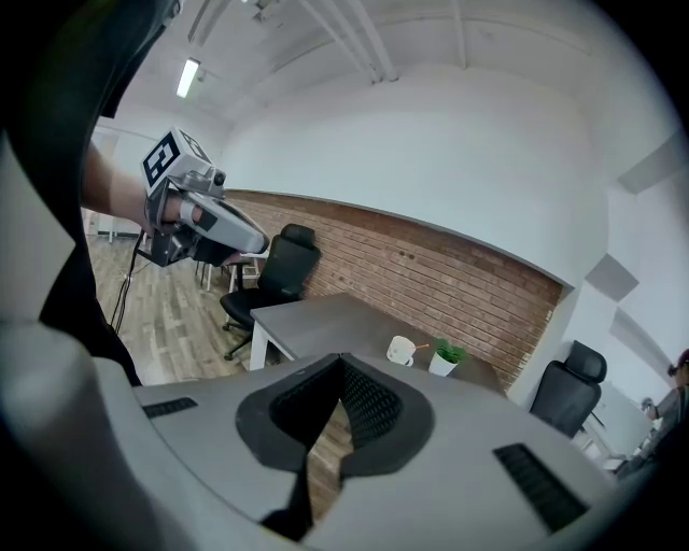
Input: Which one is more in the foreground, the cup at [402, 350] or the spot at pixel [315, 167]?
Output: the cup at [402, 350]
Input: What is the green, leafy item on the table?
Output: A small potted plant
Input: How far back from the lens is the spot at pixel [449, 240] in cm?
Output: about 94.0 centimeters
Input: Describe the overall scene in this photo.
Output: A wide fisheye view shows an office-like room with white upper walls, a strip of brick and a wood-look floor. A grey table holds a couple of small items, with black office chairs nearby. Gripper jaws fill the foreground, and a person's arm at the left holds another gripper-like device.
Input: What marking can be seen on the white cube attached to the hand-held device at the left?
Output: It has black-and-white square marker patterns, like fiducial tags, on its faces.
